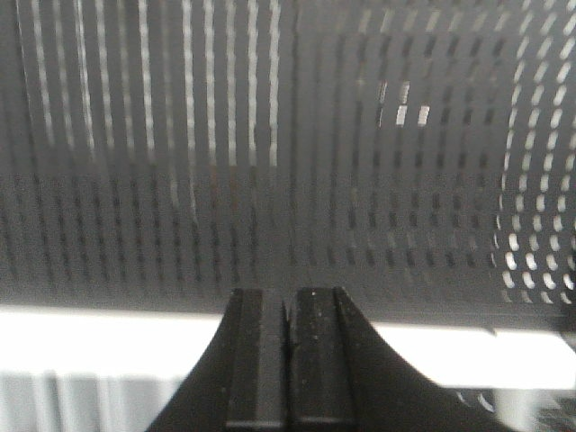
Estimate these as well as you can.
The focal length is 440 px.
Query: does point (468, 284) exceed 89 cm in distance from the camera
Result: no
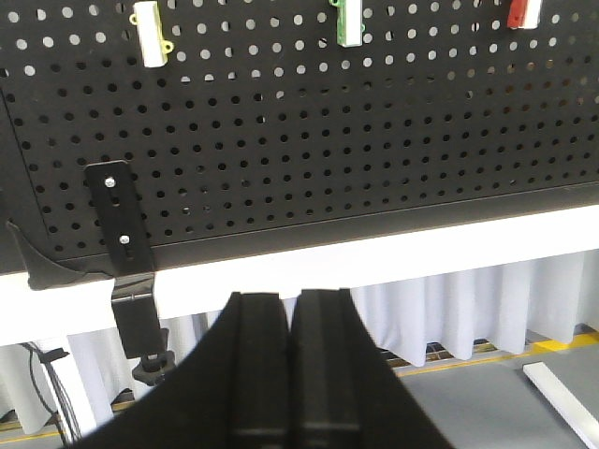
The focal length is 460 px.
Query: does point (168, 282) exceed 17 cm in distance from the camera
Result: yes
